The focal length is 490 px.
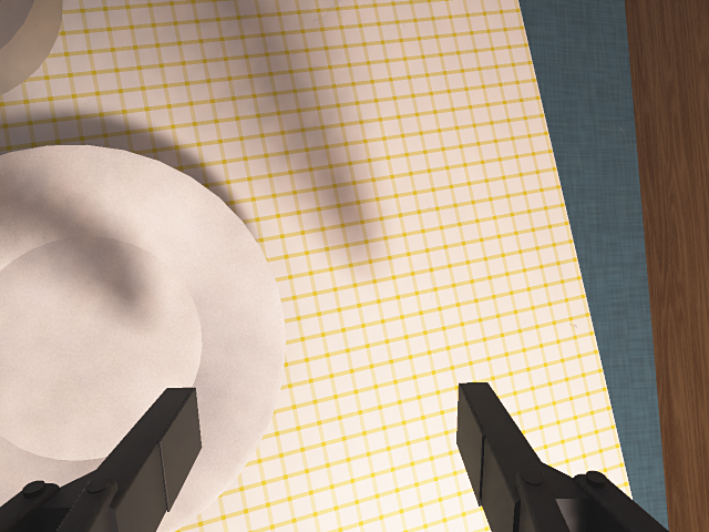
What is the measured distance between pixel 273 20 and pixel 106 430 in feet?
0.678

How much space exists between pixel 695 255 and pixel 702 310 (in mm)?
57

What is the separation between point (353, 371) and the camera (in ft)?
0.767

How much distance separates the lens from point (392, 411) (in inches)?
9.27

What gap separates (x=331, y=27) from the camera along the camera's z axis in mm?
247

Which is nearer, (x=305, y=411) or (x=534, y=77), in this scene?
(x=305, y=411)

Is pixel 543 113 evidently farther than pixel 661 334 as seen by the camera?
No

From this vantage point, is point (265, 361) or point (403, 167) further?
point (403, 167)

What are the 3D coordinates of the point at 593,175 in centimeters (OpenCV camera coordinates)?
(13.1, -5.0, 26.7)

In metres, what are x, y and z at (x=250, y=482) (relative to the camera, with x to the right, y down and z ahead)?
(-0.047, 0.099, 0.221)

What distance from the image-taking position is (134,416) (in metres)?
0.211

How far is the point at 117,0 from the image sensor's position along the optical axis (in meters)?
0.229

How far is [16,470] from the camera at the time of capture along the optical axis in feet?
0.650

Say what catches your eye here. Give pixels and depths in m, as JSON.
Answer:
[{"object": "plate", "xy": [127, 318], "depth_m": 0.214}]

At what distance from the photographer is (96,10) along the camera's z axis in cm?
22.7

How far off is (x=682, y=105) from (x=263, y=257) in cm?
51.1

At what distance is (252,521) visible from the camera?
0.721ft

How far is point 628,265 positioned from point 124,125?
268mm
